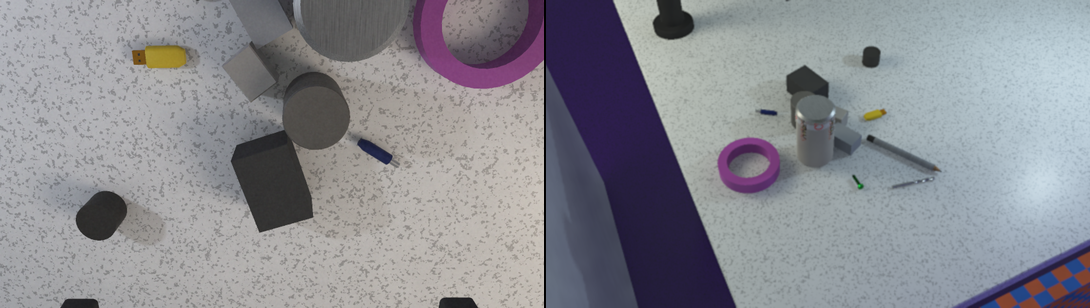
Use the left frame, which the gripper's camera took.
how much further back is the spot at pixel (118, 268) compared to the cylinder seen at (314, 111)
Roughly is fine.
5 inches

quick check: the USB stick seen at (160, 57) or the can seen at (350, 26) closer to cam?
the can

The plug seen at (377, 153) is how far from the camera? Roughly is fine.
16 inches

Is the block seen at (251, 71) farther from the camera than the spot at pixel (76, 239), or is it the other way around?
the spot at pixel (76, 239)

